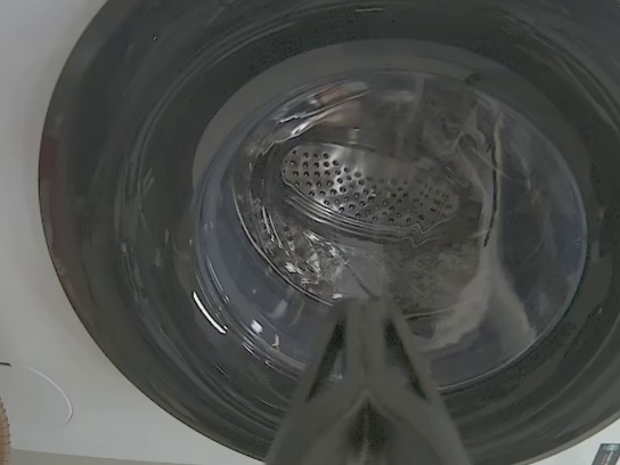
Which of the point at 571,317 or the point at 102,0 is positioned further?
the point at 571,317

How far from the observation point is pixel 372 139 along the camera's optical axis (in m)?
0.404

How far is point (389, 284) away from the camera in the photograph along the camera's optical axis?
0.483 meters

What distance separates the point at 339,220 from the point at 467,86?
16.1 centimetres

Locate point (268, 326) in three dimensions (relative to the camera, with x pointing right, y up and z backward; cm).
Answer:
(-3.6, -8.2, -49.1)

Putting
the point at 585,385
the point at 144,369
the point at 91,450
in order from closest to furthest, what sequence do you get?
the point at 585,385
the point at 144,369
the point at 91,450

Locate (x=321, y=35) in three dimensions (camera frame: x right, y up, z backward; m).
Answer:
(0.007, 0.114, -0.323)

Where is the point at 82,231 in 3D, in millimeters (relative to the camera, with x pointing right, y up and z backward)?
(-164, 1, -421)

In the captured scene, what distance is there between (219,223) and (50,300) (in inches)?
6.95

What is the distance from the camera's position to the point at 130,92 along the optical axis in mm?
353

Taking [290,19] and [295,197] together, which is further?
[295,197]

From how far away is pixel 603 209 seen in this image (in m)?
0.357

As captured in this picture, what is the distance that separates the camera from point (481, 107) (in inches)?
13.93

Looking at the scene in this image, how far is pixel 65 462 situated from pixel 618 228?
2.474 ft

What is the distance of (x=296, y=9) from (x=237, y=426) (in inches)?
14.29

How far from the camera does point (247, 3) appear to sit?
0.309m

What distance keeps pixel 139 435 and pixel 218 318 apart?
0.732 feet

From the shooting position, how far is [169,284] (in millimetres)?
450

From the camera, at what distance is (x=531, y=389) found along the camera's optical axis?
447mm

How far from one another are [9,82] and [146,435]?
1.266ft

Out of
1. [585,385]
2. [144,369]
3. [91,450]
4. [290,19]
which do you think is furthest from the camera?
[91,450]

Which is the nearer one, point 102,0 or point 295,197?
point 102,0

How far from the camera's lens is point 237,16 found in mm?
315
